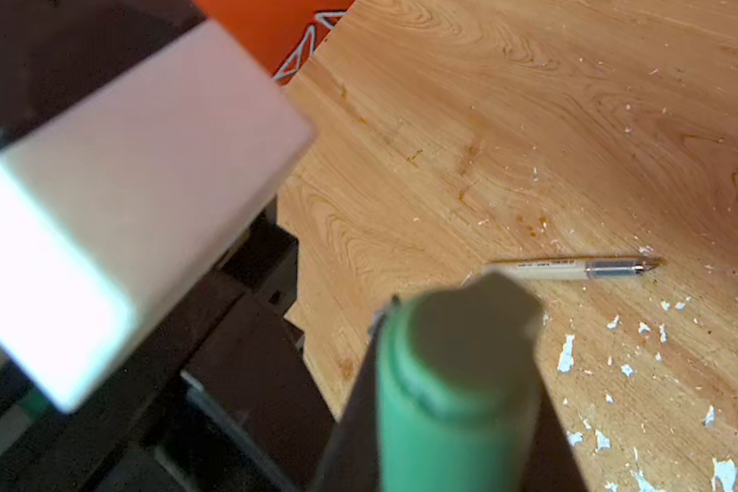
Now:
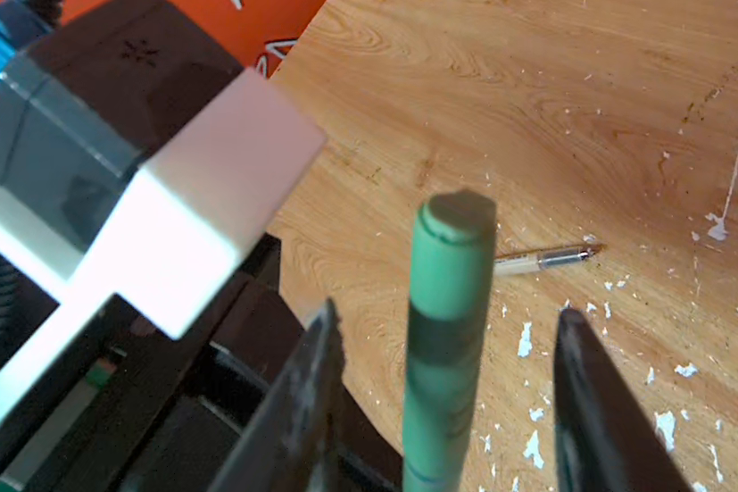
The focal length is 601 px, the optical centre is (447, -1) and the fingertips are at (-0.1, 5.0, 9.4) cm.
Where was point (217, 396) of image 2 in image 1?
[178, 448]
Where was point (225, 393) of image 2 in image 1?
[189, 445]
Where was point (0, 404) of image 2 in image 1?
out of view
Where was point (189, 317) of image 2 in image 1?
[81, 383]
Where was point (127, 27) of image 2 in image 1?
out of view
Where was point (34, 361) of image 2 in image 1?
out of view
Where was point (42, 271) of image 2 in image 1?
out of view
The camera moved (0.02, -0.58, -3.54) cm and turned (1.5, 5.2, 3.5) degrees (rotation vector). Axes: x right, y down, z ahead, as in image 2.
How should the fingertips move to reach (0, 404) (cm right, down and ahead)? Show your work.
Same point in image 1: out of view, so can't triangulate
Depth: about 11.9 cm
Right of the camera: about -8.9 cm
Down from the camera: about 7.5 cm
Offset = (right, down, depth) - fingertips = (-8.9, 7.5, 11.9) - (-0.1, 5.0, 9.4) = (-8.8, 2.5, 2.5) cm
Would closing now pinch that exact spot? no
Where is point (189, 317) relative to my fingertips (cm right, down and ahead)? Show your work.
Same point in image 1: (81, 383)
Lens distortion: small
Corrected for the turn = (81, 383) rotated by (-1.5, -5.2, -3.5) degrees = (21, 456)
Parallax in x = 21 - 189 = -168 px
Pixels from centre = 21 - 447 = -426 px
Depth = (focal length * move right - pixels from centre * move ahead) / parallax = (601 * 0.02 - (-426) * (-3.54)) / (-168) = (12.02 - 1508.04) / (-168) = -1496.02 / (-168) = 8.9 cm
Right of the camera: about -3.8 cm
Down from the camera: about 4.4 cm
Offset = (right, down, depth) - fingertips = (-3.8, 4.4, 8.9) - (-0.1, 5.0, 9.4) = (-3.7, -0.6, -0.5) cm
Would closing now pinch that exact spot? maybe
